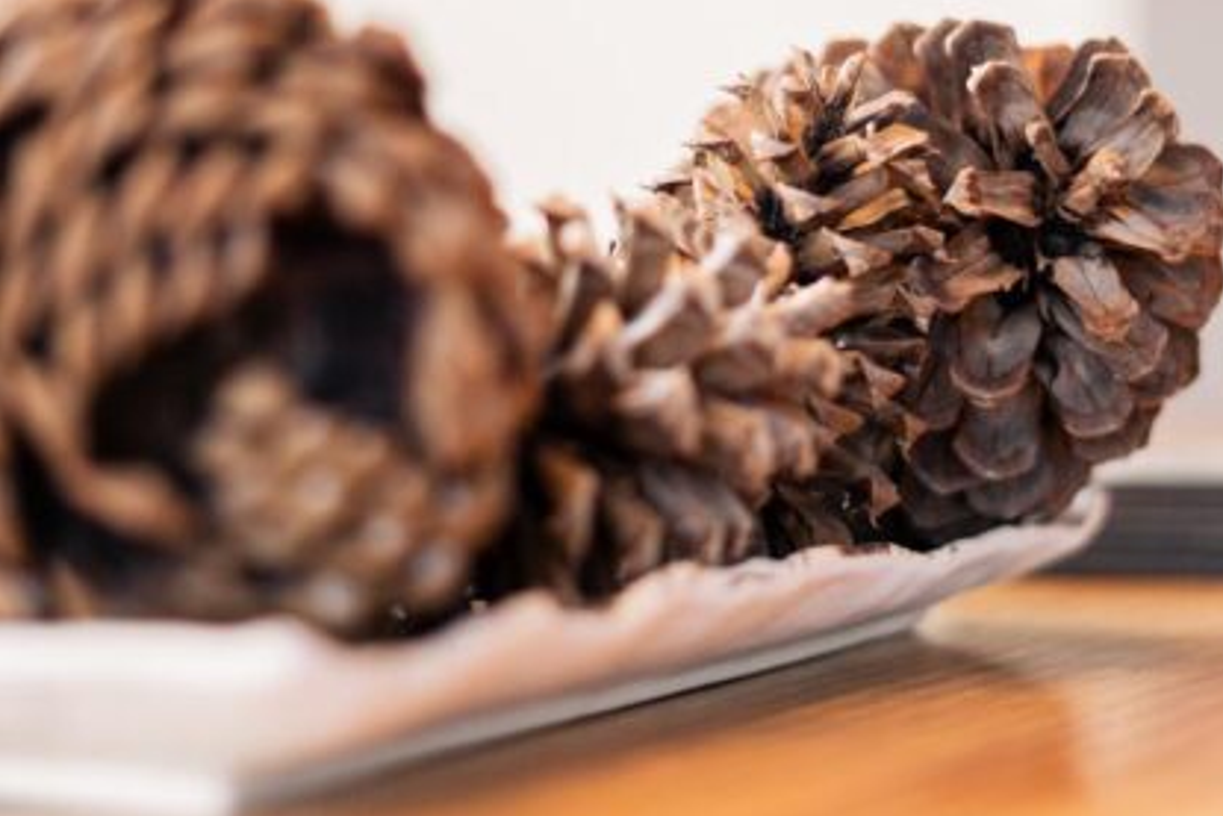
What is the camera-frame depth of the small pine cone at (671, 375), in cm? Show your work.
Edge pixels: (620, 202), (620, 591)
Actual size across the view ≈ 6.4 cm
Size in pixels = 591 - 202 = 389 px
Focal length ≈ 2800 px
Distance = focal length × actual size / size in pixels = 2800 × 6.4 / 389 = 46.1 cm
